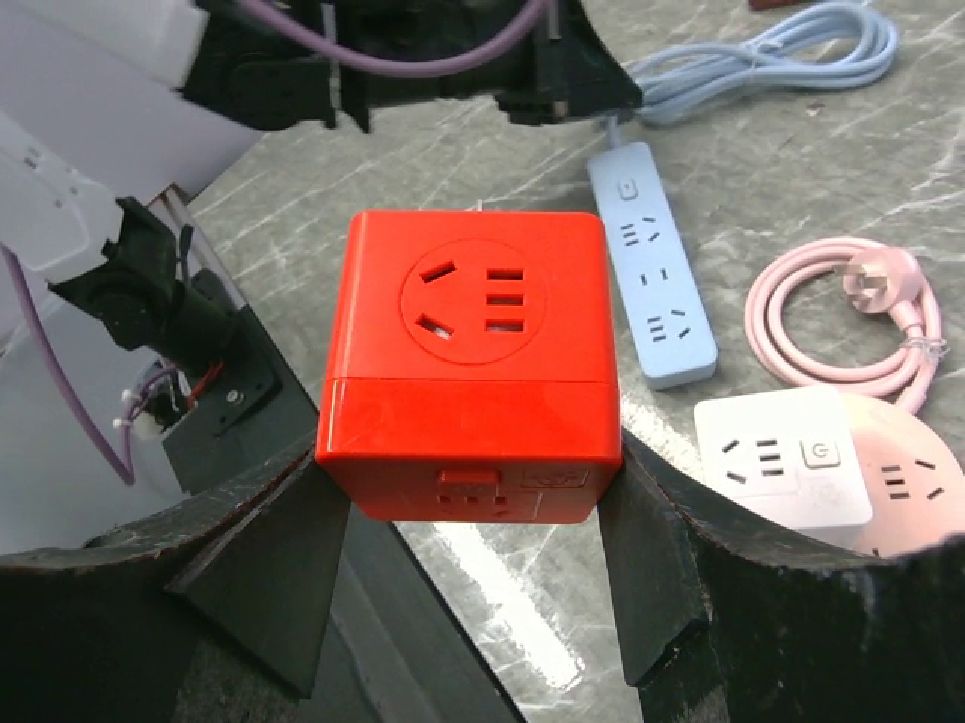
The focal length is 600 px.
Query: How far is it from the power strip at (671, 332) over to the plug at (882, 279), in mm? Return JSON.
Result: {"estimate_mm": 113}
